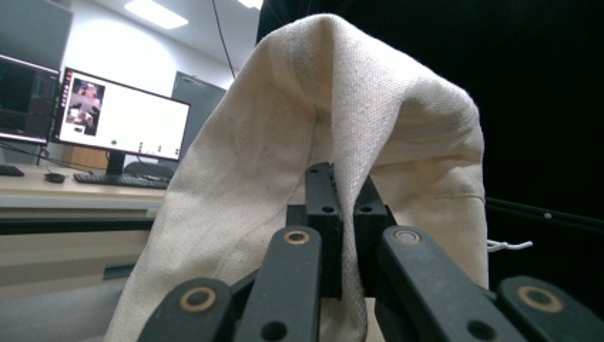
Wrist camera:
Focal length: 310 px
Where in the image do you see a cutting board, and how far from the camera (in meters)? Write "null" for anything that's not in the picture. null
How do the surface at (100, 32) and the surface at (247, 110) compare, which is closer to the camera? the surface at (247, 110)
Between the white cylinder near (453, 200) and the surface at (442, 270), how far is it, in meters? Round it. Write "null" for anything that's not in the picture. null
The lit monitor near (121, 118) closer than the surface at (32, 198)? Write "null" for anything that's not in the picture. no
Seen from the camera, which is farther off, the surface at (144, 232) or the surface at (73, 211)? the surface at (144, 232)
